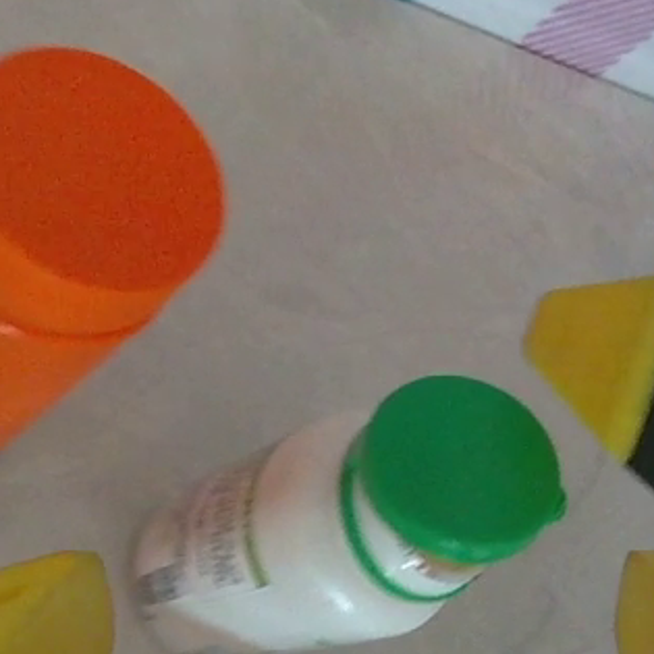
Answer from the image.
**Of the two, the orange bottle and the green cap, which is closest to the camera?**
orange bottle

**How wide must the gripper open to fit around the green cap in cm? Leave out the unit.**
3.9

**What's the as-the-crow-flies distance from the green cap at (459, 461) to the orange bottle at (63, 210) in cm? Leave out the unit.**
8.6

